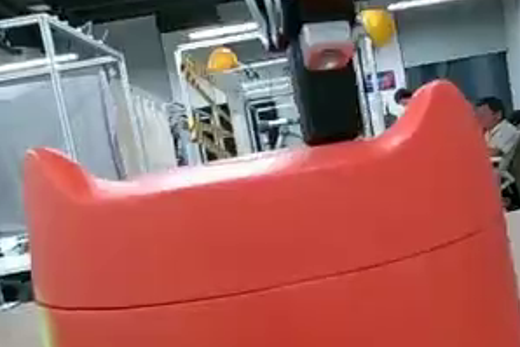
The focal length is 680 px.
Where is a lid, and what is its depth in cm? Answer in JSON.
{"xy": [269, 220], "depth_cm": 17.9}
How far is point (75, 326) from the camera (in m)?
0.197
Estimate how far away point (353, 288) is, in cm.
18.6
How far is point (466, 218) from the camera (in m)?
0.207
